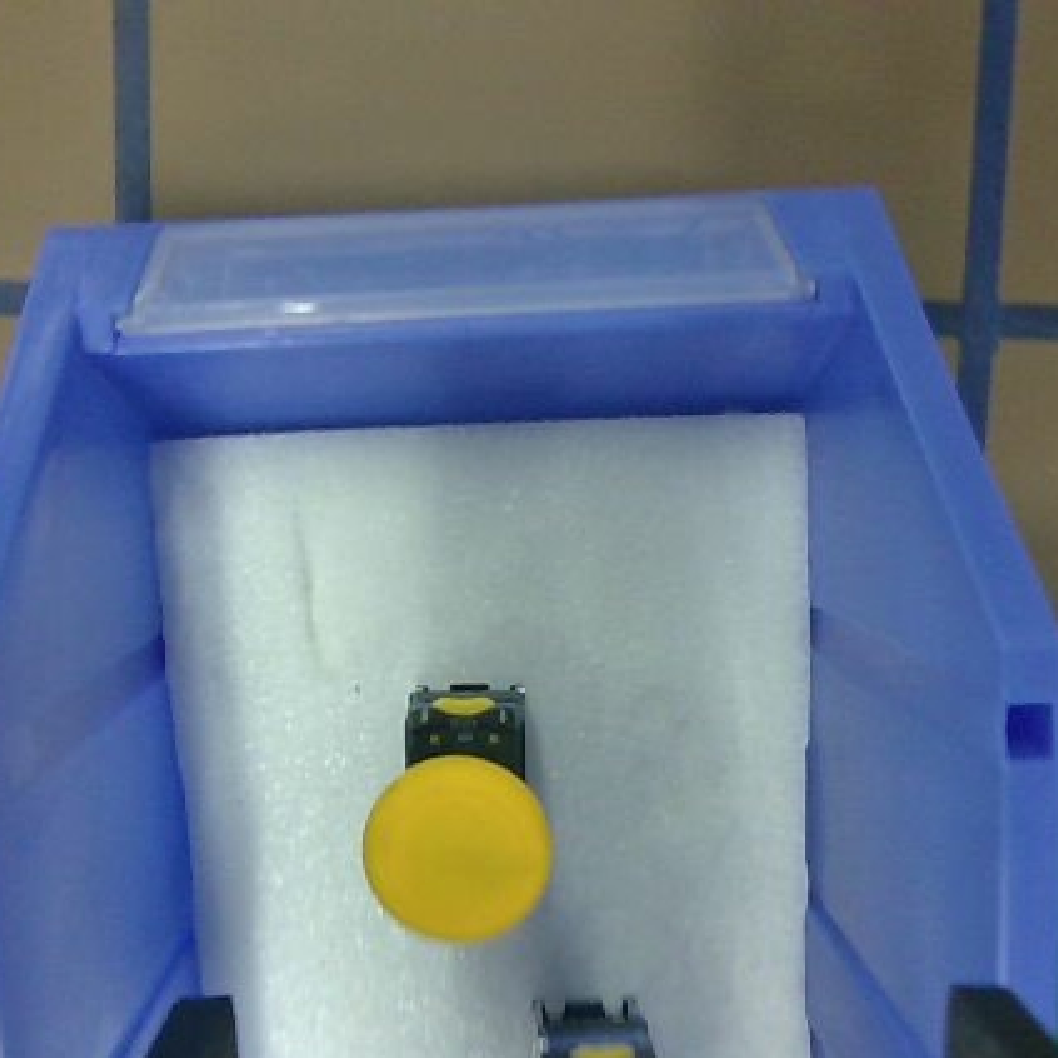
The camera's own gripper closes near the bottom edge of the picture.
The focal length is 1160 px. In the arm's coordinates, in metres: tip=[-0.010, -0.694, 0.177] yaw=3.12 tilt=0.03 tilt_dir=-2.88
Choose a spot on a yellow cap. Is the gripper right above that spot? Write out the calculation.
Yellow cap: pixel (453, 836)
Where the gripper would land: (547, 851)
Offset right in the image ≈ -0.019 m
Offset up in the image ≈ 0.004 m
Image right, in the arm's axes = (cos(yaw), sin(yaw)) = (cos(3.12), sin(3.12)) = (-1.000, 0.022)
Image up, in the arm's axes = (-sin(yaw), cos(yaw)) = (-0.022, -1.000)
Move = offset right × image right + offset up × image up = -0.019 × (-1.000, 0.022) + 0.004 × (-0.022, -1.000) = (0.019, -0.004) m
Goal = tip + move = (-0.010, -0.694) + (0.019, -0.004) = (0.009, -0.698) m
Length of the move = √(0.019² + (-0.004)²) = 0.019 m
Lined up (within 0.02 m)? 0.019 < 0.02, so yes
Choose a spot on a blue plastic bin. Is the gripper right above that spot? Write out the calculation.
Blue plastic bin: pixel (771, 301)
Where the gripper would land: (547, 851)
Offset right in the image ≈ 0.054 m
Offset up in the image ≈ 0.113 m
Image right, in the arm's axes = (cos(yaw), sin(yaw)) = (cos(3.12), sin(3.12)) = (-1.000, 0.022)
Image up, in the arm's axes = (-sin(yaw), cos(yaw)) = (-0.022, -1.000)
Move = offset right × image right + offset up × image up = 0.054 × (-1.000, 0.022) + 0.113 × (-0.022, -1.000) = (-0.056, -0.112) m
Goal = tip + move = (-0.010, -0.694) + (-0.056, -0.112) = (-0.066, -0.806) m
Length of the move = √((-0.056)² + (-0.112)²) = 0.125 m
Lined up (within 0.02 m)? 0.125 ≥ 0.02, so no
